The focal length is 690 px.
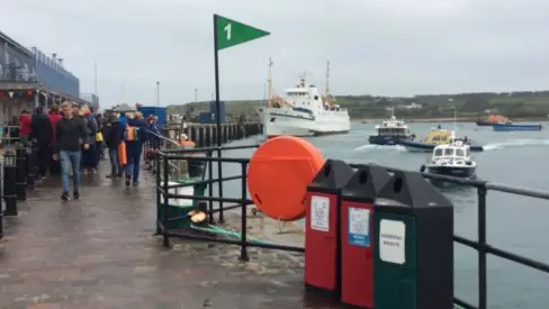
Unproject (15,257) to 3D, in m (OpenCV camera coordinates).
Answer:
(-2.89, 1.16, 7.73)

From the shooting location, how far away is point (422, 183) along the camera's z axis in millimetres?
4907

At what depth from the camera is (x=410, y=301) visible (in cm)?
476

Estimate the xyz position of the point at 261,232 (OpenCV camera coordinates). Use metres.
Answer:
(-0.21, 1.24, 10.96)

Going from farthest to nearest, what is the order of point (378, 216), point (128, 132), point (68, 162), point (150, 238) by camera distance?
point (128, 132) → point (68, 162) → point (150, 238) → point (378, 216)

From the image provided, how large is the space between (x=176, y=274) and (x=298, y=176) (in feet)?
5.15

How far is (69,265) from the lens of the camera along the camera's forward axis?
24.1 feet

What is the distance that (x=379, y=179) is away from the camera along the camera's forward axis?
5.41 m

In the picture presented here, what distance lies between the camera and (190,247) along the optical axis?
8218 mm

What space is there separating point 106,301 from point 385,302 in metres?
2.48

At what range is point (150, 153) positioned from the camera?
1814cm

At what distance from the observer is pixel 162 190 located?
8473 millimetres

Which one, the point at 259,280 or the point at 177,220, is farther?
the point at 177,220

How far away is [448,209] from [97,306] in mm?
3029

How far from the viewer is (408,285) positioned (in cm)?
476

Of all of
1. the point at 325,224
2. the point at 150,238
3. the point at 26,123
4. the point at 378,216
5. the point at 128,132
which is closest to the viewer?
the point at 378,216

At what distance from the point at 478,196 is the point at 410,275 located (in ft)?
2.45

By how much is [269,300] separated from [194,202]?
13.8 ft

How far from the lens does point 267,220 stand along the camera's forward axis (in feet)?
39.7

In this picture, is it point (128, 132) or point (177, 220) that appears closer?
point (177, 220)

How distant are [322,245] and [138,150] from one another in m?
10.5

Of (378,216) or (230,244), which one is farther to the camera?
(230,244)

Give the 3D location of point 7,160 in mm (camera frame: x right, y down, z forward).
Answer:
(-6067, 129, 15750)
